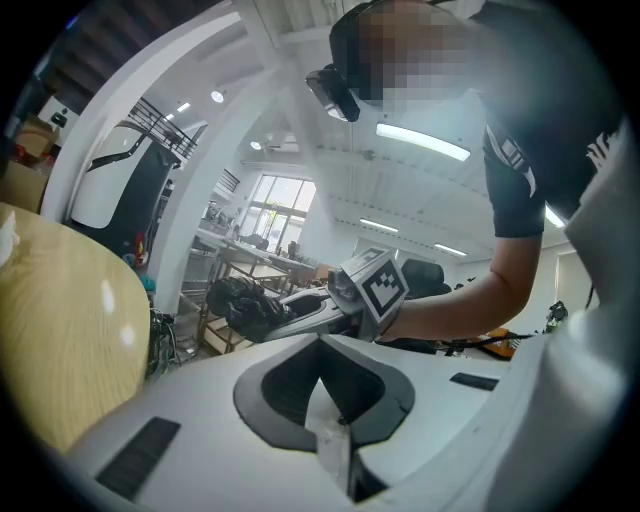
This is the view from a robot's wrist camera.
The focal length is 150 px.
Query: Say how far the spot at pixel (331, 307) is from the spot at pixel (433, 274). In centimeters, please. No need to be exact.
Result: 127cm
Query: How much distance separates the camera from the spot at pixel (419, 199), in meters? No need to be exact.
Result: 2.85m
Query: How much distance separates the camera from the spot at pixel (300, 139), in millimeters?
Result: 2037mm
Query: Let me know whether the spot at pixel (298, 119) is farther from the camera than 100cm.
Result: yes
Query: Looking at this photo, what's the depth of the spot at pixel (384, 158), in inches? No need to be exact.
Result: 86in
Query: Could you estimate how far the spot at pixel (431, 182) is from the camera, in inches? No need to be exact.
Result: 88in
